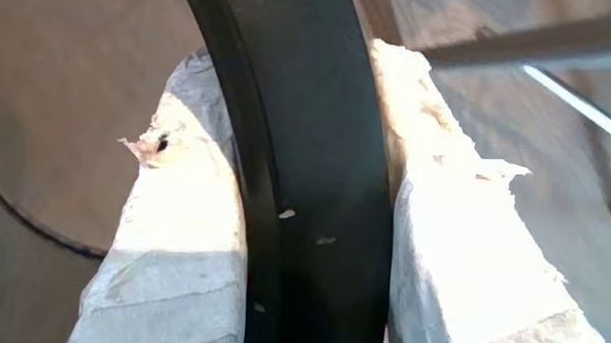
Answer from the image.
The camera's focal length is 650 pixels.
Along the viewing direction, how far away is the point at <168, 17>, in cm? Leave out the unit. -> 69.7
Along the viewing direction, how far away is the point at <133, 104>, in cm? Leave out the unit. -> 67.3
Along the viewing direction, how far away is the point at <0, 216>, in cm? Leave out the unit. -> 60.5
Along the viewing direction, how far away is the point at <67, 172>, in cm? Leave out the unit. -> 63.8
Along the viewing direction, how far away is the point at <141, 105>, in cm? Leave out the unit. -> 67.8
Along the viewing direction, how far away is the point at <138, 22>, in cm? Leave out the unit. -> 67.7
